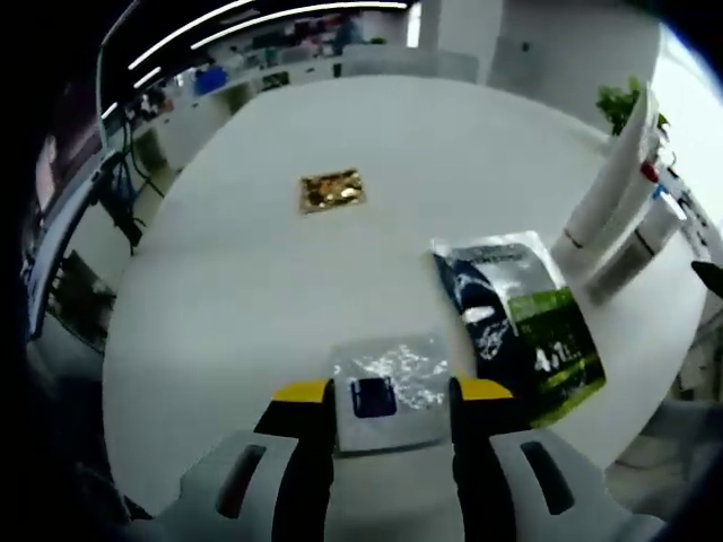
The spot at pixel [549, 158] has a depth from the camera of 13 inches.
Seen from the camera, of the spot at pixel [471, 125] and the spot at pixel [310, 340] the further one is the spot at pixel [471, 125].
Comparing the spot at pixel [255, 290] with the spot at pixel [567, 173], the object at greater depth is the spot at pixel [567, 173].
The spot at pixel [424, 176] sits 10 inches from the camera.
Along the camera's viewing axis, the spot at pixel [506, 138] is 14 inches out.
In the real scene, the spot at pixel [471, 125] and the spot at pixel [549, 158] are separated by 6 inches, point to point.
